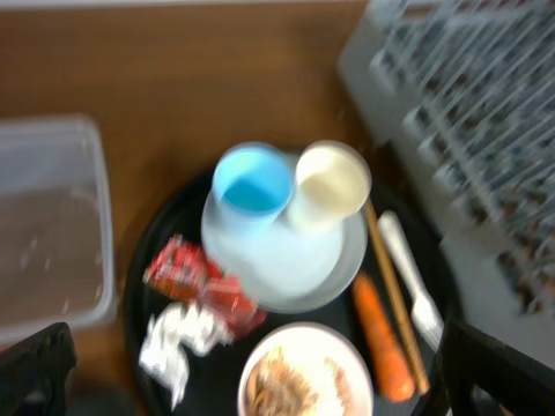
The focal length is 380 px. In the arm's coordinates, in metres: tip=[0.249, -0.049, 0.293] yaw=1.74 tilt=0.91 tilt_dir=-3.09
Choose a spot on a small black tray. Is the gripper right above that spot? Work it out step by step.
Small black tray: pixel (216, 369)
Where the gripper would land: (210, 375)
Error right in the picture ≈ 0.006 m
Error up in the picture ≈ 0.006 m
Picture right, in the arm's axes = (cos(yaw), sin(yaw)) = (cos(1.74), sin(1.74)) = (-0.168, 0.986)
Picture up, in the arm's axes = (-sin(yaw), cos(yaw)) = (-0.986, -0.168)
Move = error right · picture right + error up · picture up = 0.006 · (-0.168, 0.986) + 0.006 · (-0.986, -0.168) = (-0.007, 0.005) m
Goal = tip + move = (0.249, -0.049) + (-0.007, 0.005) = (0.242, -0.044) m
Distance to move = √((-0.007)² + 0.005²) = 0.009 m
Lined up (within 0.02 m)? 0.009 < 0.02, so yes
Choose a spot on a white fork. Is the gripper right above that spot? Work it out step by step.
White fork: pixel (424, 313)
Where the gripper would land: (210, 375)
Error right in the picture ≈ 0.233 m
Error up in the picture ≈ 0.066 m
Picture right, in the arm's axes = (cos(yaw), sin(yaw)) = (cos(1.74), sin(1.74)) = (-0.168, 0.986)
Picture up, in the arm's axes = (-sin(yaw), cos(yaw)) = (-0.986, -0.168)
Move = error right · picture right + error up · picture up = 0.233 · (-0.168, 0.986) + 0.066 · (-0.986, -0.168) = (-0.104, 0.219) m
Goal = tip + move = (0.249, -0.049) + (-0.104, 0.219) = (0.145, 0.170) m
Distance to move = √((-0.104)² + 0.219²) = 0.242 m
Lined up (within 0.02 m)? 0.242 ≥ 0.02, so no
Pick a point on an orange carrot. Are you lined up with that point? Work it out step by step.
Orange carrot: pixel (396, 383)
Where the gripper would land: (210, 375)
Error right in the picture ≈ 0.177 m
Error up in the picture ≈ -0.006 m
Picture right, in the arm's axes = (cos(yaw), sin(yaw)) = (cos(1.74), sin(1.74)) = (-0.168, 0.986)
Picture up, in the arm's axes = (-sin(yaw), cos(yaw)) = (-0.986, -0.168)
Move = error right · picture right + error up · picture up = 0.177 · (-0.168, 0.986) + (-0.006) · (-0.986, -0.168) = (-0.024, 0.176) m
Goal = tip + move = (0.249, -0.049) + (-0.024, 0.176) = (0.225, 0.127) m
Distance to move = √((-0.024)² + 0.176²) = 0.178 m
Lined up (within 0.02 m)? 0.178 ≥ 0.02, so no
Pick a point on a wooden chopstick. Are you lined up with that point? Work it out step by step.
Wooden chopstick: pixel (380, 252)
Where the gripper would land: (210, 375)
Error right in the picture ≈ 0.192 m
Error up in the picture ≈ 0.136 m
Picture right, in the arm's axes = (cos(yaw), sin(yaw)) = (cos(1.74), sin(1.74)) = (-0.168, 0.986)
Picture up, in the arm's axes = (-sin(yaw), cos(yaw)) = (-0.986, -0.168)
Move = error right · picture right + error up · picture up = 0.192 · (-0.168, 0.986) + 0.136 · (-0.986, -0.168) = (-0.166, 0.166) m
Goal = tip + move = (0.249, -0.049) + (-0.166, 0.166) = (0.083, 0.117) m
Distance to move = √((-0.166)² + 0.166²) = 0.235 m
Lined up (within 0.02 m)? 0.235 ≥ 0.02, so no
